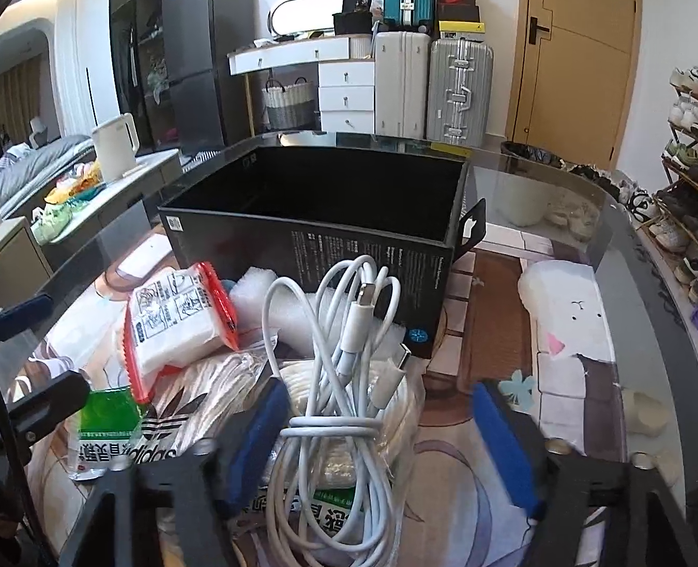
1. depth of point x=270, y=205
27.7 cm
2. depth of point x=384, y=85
154.3 cm
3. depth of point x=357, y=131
180.0 cm
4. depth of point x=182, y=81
174.6 cm
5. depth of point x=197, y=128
200.2 cm
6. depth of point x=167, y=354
12.5 cm
